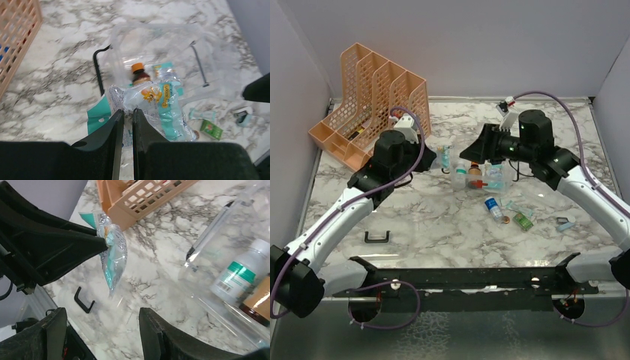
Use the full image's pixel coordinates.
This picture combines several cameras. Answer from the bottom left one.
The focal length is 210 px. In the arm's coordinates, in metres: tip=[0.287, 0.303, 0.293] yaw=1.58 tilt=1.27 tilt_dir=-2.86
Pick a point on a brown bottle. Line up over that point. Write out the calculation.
Brown bottle: pixel (267, 295)
Where the gripper would land: (216, 329)
Error right in the image: about 0.081 m
Error up in the image: about 0.037 m
Image right, in the arm's axes = (cos(yaw), sin(yaw)) = (cos(1.58), sin(1.58)) = (-0.009, 1.000)
Image up, in the arm's axes = (-sin(yaw), cos(yaw)) = (-1.000, -0.009)
Move = error right * image right + error up * image up = 0.081 * (-0.009, 1.000) + 0.037 * (-1.000, -0.009) = (-0.038, 0.081) m
Target = tip + move = (0.287, 0.303) + (-0.038, 0.081) = (0.249, 0.384) m
Distance to move = sqrt((-0.038)^2 + 0.081^2) = 0.089 m
Lined up before moving (within 0.02 m)? 0.089 >= 0.02, so no
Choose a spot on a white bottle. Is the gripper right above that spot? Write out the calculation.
White bottle: pixel (241, 270)
Where the gripper would land: (216, 329)
Error right in the image: about 0.058 m
Error up in the image: about 0.077 m
Image right, in the arm's axes = (cos(yaw), sin(yaw)) = (cos(1.58), sin(1.58)) = (-0.009, 1.000)
Image up, in the arm's axes = (-sin(yaw), cos(yaw)) = (-1.000, -0.009)
Move = error right * image right + error up * image up = 0.058 * (-0.009, 1.000) + 0.077 * (-1.000, -0.009) = (-0.078, 0.057) m
Target = tip + move = (0.287, 0.303) + (-0.078, 0.057) = (0.209, 0.360) m
Distance to move = sqrt((-0.078)^2 + 0.057^2) = 0.097 m
Lined up (within 0.02 m)? 0.097 >= 0.02, so no
